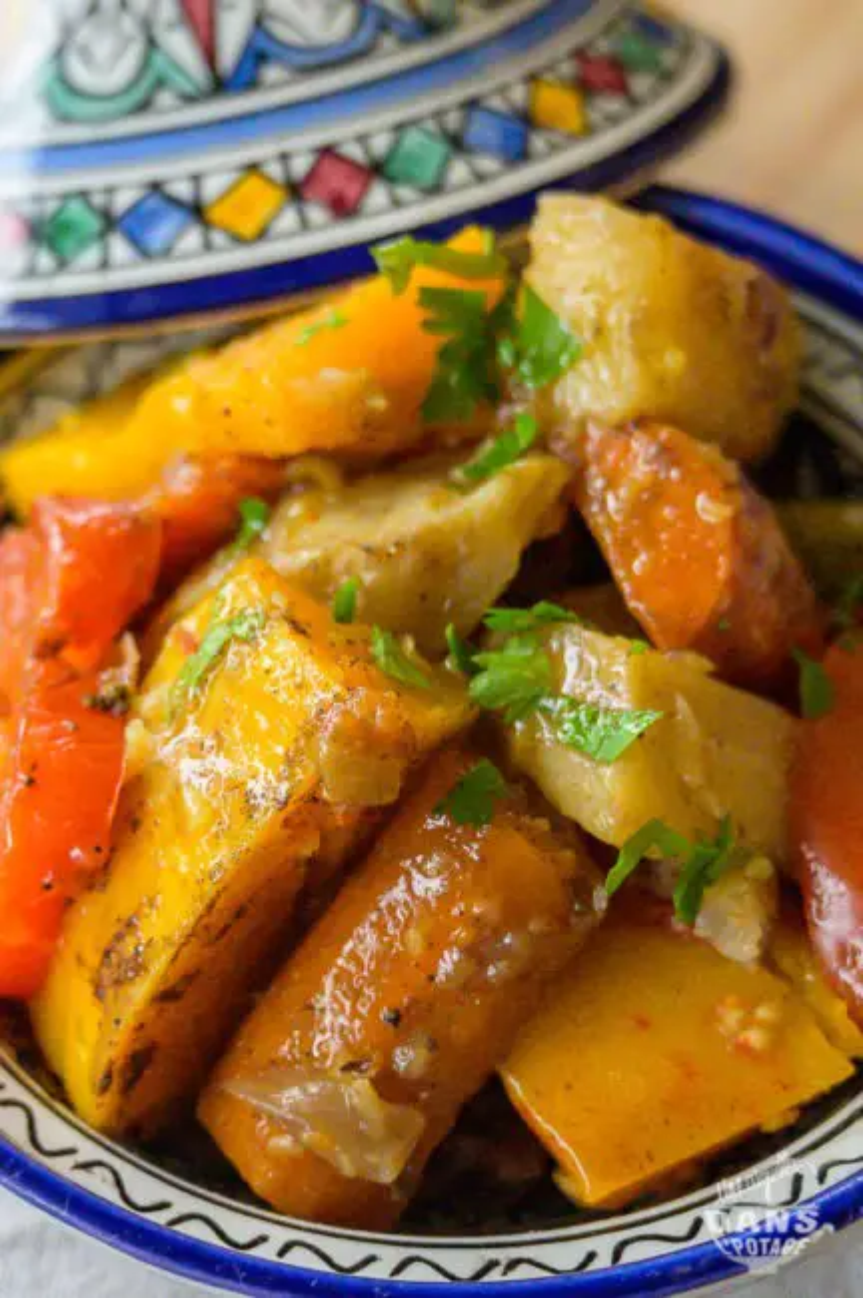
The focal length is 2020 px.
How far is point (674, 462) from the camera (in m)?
0.319
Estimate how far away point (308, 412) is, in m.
0.328
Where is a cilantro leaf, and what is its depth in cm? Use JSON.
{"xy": [686, 853], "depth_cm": 29.8}
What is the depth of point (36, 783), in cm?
30.3
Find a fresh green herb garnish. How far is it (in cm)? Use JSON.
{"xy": [436, 258], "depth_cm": 33.5}
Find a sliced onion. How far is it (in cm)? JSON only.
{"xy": [336, 1121], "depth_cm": 28.5}
